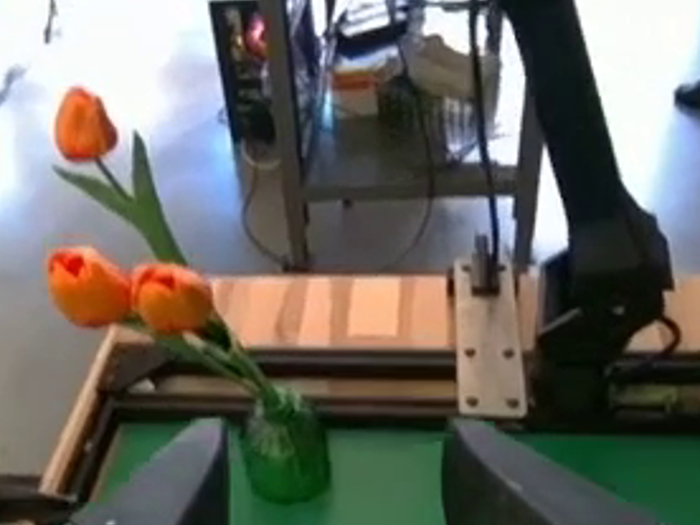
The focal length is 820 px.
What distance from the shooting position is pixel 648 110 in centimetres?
276.3

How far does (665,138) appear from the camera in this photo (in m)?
2.629

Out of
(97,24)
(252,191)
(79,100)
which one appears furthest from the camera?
(97,24)

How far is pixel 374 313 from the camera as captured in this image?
0.745 meters

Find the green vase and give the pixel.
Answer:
(285, 455)

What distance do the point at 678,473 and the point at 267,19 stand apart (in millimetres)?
1443

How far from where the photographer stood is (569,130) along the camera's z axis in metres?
0.521

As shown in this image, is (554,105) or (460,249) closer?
(554,105)

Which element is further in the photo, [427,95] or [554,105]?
[427,95]

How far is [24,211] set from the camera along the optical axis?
2.524 meters

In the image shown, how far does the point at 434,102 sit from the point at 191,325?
1831mm

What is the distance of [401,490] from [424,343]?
0.145m

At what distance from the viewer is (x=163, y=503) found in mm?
77

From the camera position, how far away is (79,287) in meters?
0.345

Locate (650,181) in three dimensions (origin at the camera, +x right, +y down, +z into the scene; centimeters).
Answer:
(83.8, -22.4, 244.3)

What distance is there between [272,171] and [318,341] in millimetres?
1927

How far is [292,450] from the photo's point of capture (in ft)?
1.889

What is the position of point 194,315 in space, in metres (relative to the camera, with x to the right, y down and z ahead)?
(-0.069, 0.023, 0.355)
